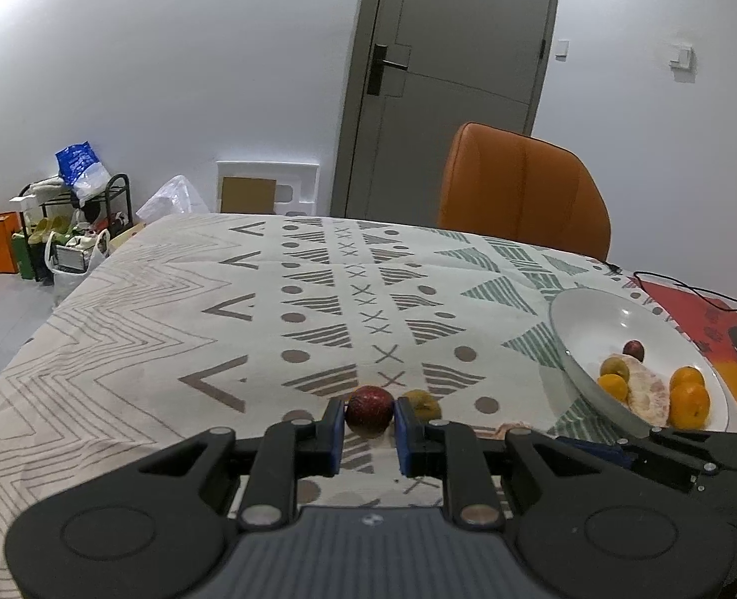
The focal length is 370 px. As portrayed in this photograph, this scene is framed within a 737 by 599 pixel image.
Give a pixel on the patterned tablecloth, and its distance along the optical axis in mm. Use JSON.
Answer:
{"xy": [275, 334], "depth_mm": 257}

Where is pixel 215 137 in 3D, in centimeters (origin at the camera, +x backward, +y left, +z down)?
(-141.9, 66.5, -71.3)

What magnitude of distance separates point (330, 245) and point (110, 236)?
1.46 m

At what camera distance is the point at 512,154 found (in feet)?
2.38

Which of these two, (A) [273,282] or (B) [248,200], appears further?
(B) [248,200]

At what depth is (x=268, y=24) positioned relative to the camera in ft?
3.90

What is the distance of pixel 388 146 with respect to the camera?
153.8cm

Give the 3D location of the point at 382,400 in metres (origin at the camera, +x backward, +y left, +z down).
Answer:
(-0.147, -0.005, 0.041)

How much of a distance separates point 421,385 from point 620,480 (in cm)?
18.6

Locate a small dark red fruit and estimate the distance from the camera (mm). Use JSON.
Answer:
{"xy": [370, 409], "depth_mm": 144}

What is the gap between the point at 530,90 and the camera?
1.43 meters

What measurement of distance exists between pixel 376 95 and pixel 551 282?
1.33 meters

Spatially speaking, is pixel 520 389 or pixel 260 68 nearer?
pixel 520 389

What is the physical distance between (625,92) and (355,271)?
4.180ft

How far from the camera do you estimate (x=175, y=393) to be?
0.645 ft

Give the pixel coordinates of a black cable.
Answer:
(700, 294)

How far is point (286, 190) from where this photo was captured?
156.9 centimetres

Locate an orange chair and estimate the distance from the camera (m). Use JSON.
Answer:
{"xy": [520, 194], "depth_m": 0.758}

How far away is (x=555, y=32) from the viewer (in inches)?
48.84

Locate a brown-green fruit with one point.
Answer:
[425, 407]

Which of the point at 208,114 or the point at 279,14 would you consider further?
the point at 208,114

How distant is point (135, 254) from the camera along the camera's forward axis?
335 millimetres
